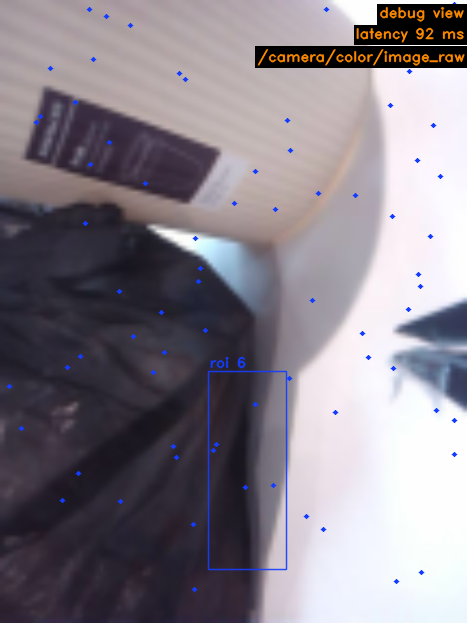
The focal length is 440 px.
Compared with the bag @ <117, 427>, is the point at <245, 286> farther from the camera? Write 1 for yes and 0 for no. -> 1
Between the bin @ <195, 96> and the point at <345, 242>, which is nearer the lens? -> The bin @ <195, 96>.
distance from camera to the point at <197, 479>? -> Roughly 11.6 in.
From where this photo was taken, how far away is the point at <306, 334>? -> Roughly 12.6 in.
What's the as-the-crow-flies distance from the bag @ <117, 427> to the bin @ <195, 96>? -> Roughly 7.5 in.
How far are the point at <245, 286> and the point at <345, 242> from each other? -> Roughly 4.6 in.
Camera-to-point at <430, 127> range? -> Roughly 10.1 in.
